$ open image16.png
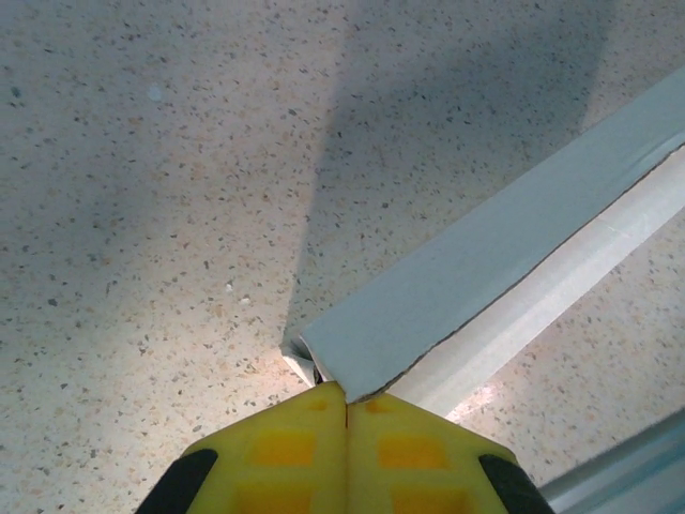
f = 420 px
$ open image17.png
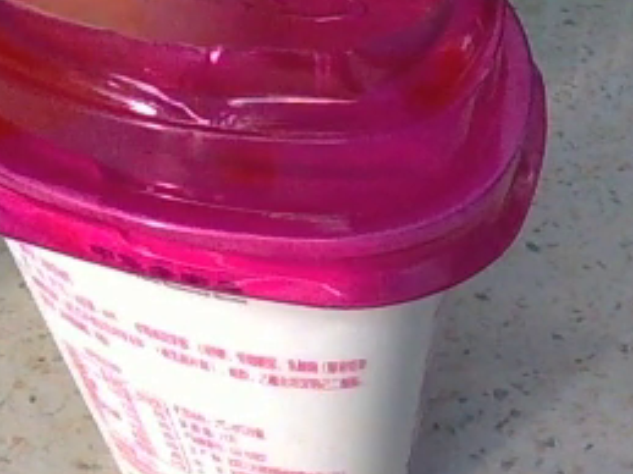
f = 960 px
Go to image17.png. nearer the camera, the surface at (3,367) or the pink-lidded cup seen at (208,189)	the pink-lidded cup seen at (208,189)
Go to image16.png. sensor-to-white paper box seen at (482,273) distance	11.7cm
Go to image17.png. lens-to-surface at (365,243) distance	11.6cm
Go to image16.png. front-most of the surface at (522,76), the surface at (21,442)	the surface at (21,442)
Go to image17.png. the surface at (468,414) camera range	22.1cm
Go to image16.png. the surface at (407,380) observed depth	9.8cm
